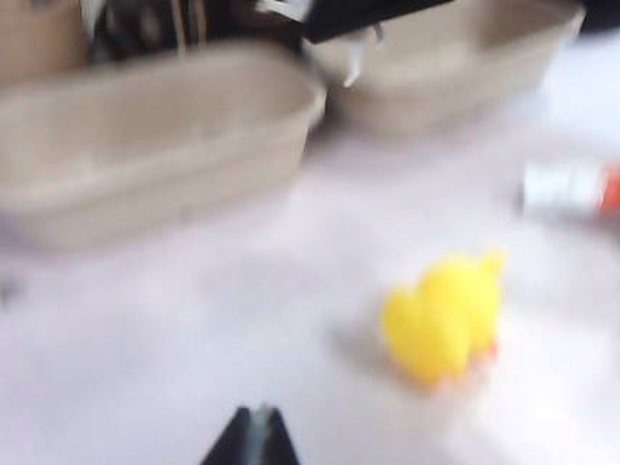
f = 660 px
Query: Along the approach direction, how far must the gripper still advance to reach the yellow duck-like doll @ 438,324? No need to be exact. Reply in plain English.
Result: Close to 12 cm.
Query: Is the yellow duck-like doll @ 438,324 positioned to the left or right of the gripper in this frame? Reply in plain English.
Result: Right, I think.
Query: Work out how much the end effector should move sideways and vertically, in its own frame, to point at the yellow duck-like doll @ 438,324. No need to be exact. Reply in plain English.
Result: Shift 5 cm to the right and 9 cm down.
